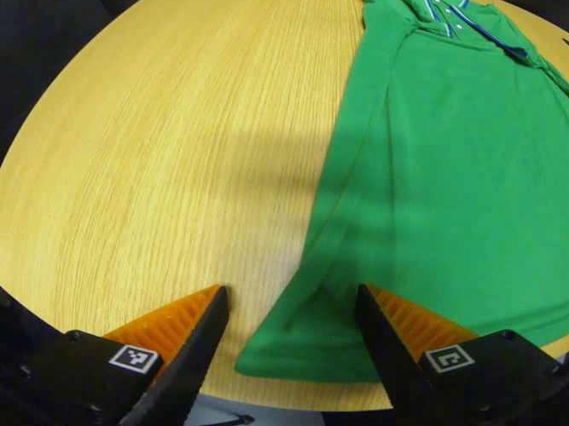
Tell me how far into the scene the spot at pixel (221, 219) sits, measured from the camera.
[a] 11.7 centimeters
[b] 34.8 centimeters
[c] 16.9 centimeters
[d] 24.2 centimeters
c
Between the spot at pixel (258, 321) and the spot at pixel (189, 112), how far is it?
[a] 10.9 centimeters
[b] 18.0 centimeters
b
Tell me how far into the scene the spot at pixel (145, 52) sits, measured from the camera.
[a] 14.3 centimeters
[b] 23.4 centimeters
b
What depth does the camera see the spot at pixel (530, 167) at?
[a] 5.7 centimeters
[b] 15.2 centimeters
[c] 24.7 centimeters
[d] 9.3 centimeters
b
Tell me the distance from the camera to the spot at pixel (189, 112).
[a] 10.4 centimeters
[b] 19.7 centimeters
b
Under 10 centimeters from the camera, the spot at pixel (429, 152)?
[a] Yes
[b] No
b
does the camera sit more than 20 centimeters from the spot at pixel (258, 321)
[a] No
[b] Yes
a
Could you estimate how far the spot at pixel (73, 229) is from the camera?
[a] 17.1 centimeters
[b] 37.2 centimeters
a
